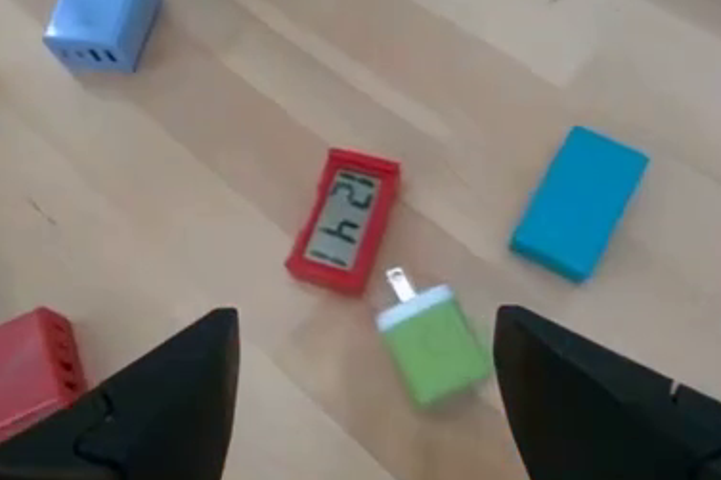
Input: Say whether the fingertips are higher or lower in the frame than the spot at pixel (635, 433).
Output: higher
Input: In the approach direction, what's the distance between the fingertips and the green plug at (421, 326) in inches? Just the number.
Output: 4.4
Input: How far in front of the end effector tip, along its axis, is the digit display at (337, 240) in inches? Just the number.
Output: 6.3
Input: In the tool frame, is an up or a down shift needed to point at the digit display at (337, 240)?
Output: down
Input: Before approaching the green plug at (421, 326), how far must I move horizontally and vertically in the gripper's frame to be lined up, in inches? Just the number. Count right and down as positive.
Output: (1.2, 2.4)
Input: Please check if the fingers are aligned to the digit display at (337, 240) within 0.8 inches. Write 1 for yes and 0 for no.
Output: 0
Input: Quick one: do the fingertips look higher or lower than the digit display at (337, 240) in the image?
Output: lower
